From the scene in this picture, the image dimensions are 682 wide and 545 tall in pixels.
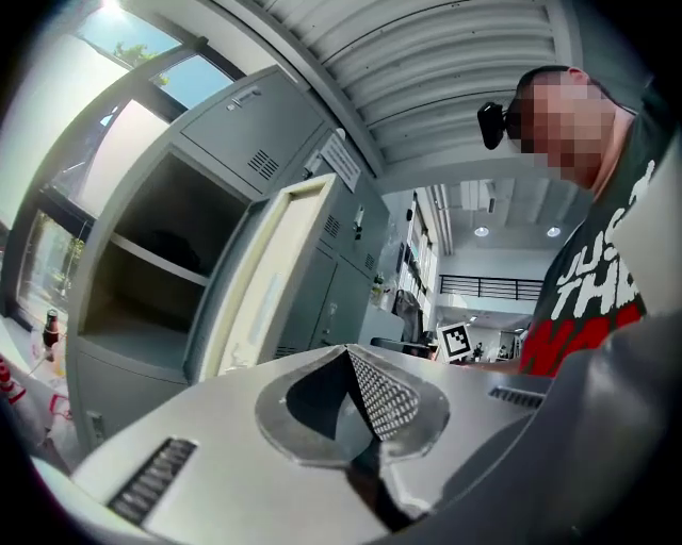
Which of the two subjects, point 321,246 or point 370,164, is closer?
point 321,246

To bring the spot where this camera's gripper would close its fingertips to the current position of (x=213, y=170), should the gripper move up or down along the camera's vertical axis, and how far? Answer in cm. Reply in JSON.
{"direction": "up", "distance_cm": 27.0}

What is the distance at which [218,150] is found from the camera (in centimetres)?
26.2

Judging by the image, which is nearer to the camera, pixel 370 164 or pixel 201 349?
pixel 201 349

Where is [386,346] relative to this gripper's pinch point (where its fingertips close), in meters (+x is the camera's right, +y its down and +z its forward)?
(0.076, 0.098, 0.181)

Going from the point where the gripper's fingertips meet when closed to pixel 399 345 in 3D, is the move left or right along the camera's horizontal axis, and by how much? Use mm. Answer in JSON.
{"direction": "right", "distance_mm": 98}

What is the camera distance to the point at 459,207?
14.726 feet

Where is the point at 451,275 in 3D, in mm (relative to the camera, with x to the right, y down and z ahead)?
(4473, 241, 5937)

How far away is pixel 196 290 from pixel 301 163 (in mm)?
459

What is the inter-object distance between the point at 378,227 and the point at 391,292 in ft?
1.32

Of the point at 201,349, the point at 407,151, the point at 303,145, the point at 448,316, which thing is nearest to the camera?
the point at 201,349

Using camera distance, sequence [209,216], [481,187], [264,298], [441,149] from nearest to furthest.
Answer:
[264,298] → [209,216] → [441,149] → [481,187]

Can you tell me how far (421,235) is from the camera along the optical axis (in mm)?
5047

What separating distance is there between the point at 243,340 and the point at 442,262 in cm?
756.5

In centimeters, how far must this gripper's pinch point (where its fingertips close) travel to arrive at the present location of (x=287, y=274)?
10.7

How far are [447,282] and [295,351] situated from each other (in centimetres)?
710.4

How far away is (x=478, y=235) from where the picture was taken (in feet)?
16.77

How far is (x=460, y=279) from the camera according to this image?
567.2 centimetres

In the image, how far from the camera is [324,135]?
49.8 cm

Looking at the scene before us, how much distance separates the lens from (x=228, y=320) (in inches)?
8.06

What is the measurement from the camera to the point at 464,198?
413.9cm

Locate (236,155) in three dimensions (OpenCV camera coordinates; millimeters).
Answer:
(-255, -271, 295)

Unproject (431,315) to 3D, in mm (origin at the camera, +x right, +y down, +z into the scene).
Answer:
(3293, 1740, 5479)

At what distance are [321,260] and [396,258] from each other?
89.3cm

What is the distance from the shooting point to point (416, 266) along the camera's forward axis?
4.06 metres

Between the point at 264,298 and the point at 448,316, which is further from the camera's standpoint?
the point at 448,316

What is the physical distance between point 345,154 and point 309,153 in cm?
21.0
